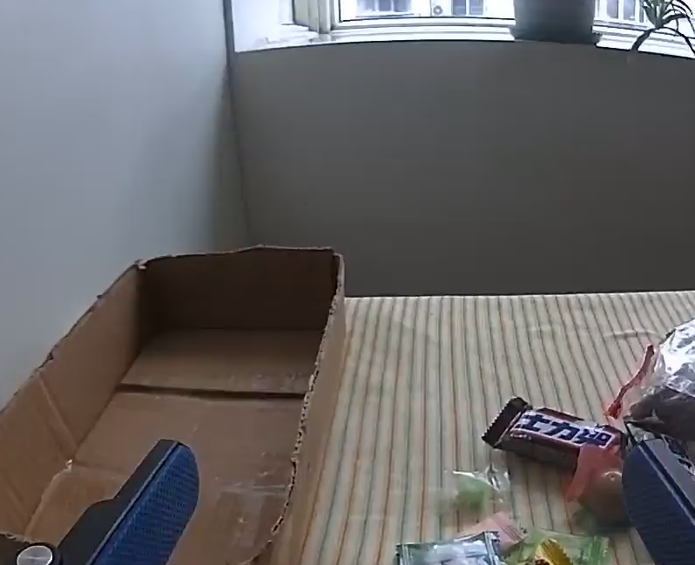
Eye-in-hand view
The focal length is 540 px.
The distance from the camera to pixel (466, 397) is 32.1 centimetres.
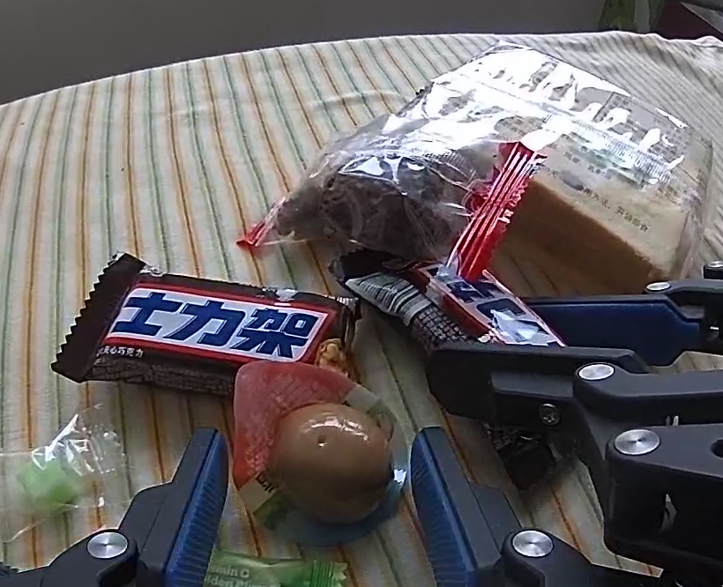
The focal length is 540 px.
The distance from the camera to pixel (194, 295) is 13.5 centimetres.
